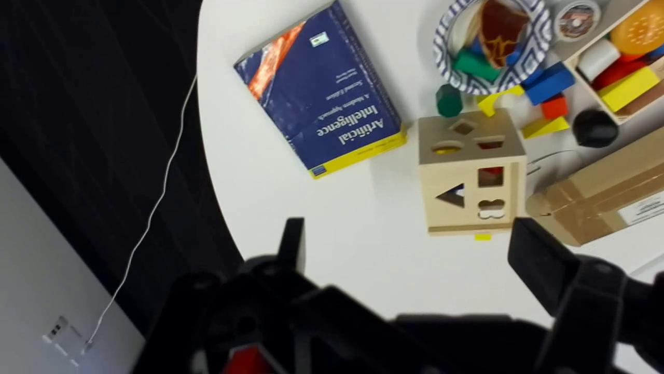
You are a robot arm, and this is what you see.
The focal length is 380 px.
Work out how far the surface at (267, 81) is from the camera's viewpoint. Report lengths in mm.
Close to 605 millimetres.
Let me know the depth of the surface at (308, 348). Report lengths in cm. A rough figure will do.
10 centimetres or so.
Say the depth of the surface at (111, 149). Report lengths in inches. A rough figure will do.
Somewhere near 85 inches.
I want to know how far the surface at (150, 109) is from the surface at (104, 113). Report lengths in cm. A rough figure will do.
My estimate is 30 centimetres.
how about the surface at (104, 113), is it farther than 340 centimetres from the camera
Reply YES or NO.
NO
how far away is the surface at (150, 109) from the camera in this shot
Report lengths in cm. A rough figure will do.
That's 194 centimetres.
